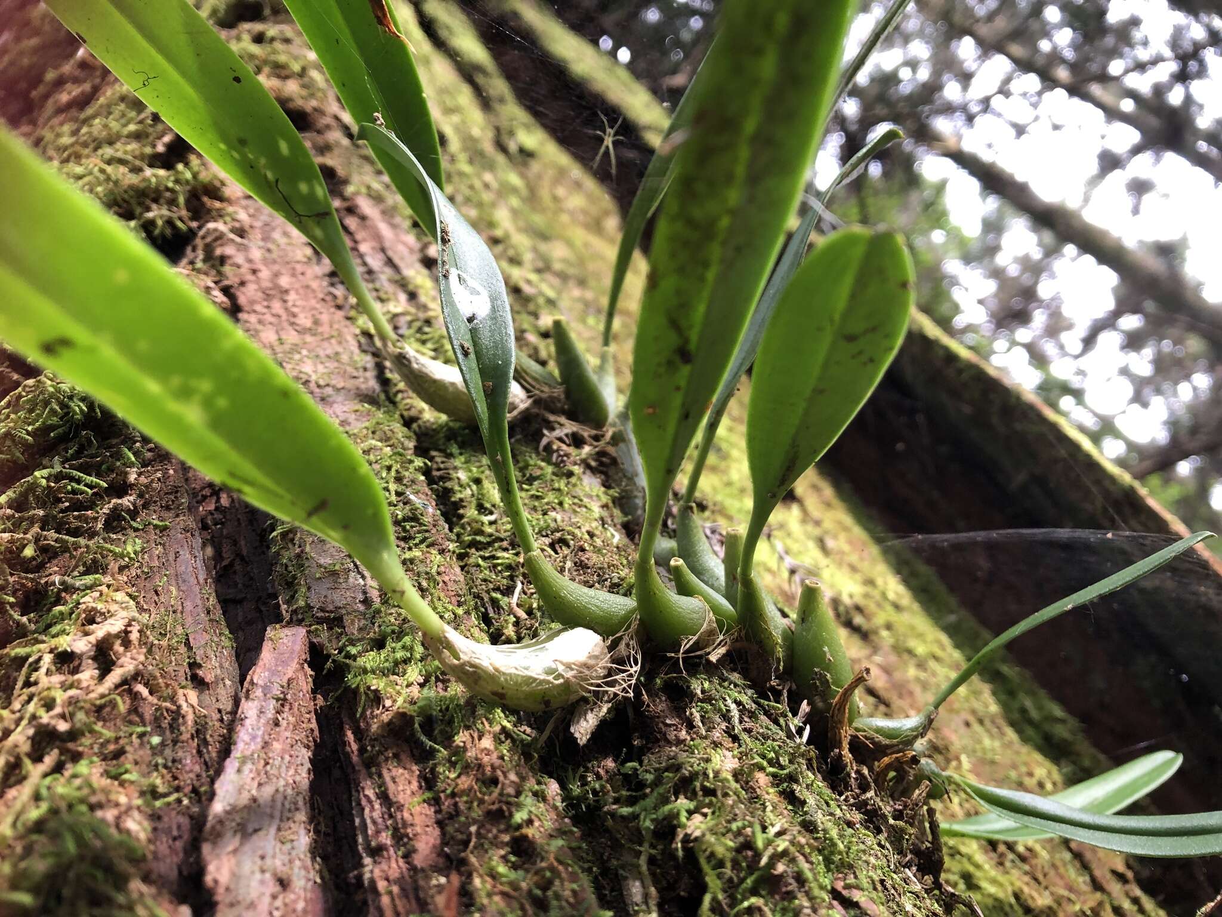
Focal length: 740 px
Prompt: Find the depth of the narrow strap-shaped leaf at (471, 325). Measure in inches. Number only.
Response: 5.1

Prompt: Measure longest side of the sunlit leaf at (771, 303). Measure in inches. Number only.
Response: 3.2

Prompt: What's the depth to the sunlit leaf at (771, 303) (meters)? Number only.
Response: 0.143

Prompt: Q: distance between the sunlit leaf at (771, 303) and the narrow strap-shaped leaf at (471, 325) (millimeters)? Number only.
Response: 58

